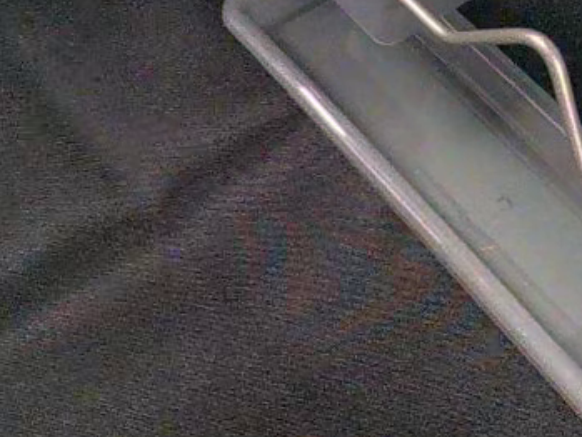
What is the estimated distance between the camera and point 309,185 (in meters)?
0.228

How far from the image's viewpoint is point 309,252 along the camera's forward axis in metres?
0.217

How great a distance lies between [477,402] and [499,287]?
3.6cm

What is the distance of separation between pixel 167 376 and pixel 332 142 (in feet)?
0.325

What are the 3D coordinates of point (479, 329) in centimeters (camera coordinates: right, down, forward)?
(6.0, 3.5, 20.6)

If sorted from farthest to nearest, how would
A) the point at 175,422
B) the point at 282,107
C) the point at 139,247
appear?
the point at 282,107
the point at 139,247
the point at 175,422

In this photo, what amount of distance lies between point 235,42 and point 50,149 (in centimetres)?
7.9

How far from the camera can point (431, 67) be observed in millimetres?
243

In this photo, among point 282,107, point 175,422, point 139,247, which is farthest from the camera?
point 282,107

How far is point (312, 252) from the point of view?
0.712 feet

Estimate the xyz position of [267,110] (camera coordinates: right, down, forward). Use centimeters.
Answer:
(-0.8, -3.8, 24.1)

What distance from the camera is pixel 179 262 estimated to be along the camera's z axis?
21.5 centimetres

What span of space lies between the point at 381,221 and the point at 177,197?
69 mm

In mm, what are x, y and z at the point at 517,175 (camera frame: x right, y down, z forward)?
(77, -14, 224)

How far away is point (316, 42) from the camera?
0.799 feet

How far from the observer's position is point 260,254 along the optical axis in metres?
0.216

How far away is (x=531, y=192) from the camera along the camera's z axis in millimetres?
221

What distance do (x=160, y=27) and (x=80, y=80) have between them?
0.037m

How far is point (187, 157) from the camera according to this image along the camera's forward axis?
23.2 cm

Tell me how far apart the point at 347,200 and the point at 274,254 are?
3.2 cm

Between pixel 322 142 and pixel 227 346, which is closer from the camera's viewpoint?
pixel 227 346

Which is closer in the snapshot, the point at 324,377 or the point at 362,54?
the point at 324,377

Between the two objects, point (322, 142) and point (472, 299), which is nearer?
point (472, 299)
